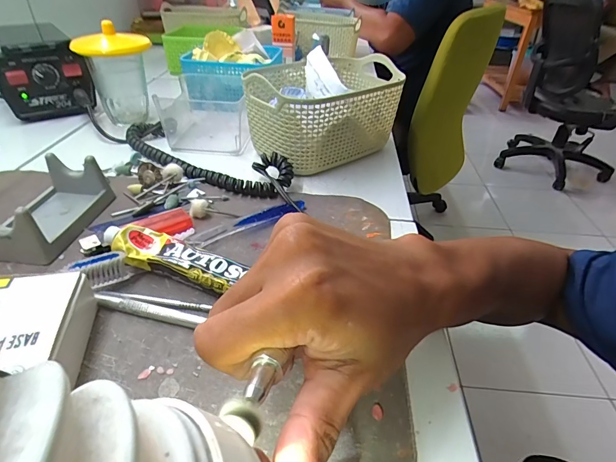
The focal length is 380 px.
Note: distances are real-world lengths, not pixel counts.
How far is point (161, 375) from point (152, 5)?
1.043 metres

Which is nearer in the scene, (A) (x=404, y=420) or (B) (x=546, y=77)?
(A) (x=404, y=420)

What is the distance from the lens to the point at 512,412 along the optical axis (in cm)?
100.9

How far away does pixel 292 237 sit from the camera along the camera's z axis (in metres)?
0.155

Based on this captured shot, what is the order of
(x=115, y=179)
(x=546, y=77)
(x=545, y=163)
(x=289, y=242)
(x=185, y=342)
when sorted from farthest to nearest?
1. (x=545, y=163)
2. (x=546, y=77)
3. (x=115, y=179)
4. (x=185, y=342)
5. (x=289, y=242)

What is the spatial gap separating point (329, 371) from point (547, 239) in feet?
6.017

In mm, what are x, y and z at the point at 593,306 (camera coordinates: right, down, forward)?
(222, 59, 297)

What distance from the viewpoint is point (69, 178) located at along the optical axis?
331 millimetres

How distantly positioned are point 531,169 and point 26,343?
2303mm

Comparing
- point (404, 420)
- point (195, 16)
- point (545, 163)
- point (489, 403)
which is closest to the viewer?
point (404, 420)

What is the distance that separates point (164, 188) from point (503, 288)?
0.296m

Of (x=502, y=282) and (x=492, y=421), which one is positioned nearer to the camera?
(x=502, y=282)

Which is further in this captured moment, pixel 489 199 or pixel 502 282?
pixel 489 199

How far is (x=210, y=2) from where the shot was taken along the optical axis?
3.142 feet

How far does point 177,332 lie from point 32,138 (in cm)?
42.8

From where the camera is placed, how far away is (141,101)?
1.624 ft

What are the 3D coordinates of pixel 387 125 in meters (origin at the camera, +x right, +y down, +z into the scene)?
(0.088, -0.117, 0.422)

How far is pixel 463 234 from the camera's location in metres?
1.739

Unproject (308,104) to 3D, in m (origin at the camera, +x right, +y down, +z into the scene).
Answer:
(0.001, -0.113, 0.339)

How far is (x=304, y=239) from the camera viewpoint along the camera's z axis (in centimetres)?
15.4

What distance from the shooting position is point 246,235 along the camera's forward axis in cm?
30.9

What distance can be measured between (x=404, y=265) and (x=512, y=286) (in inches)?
5.58

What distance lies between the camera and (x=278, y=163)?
371 mm
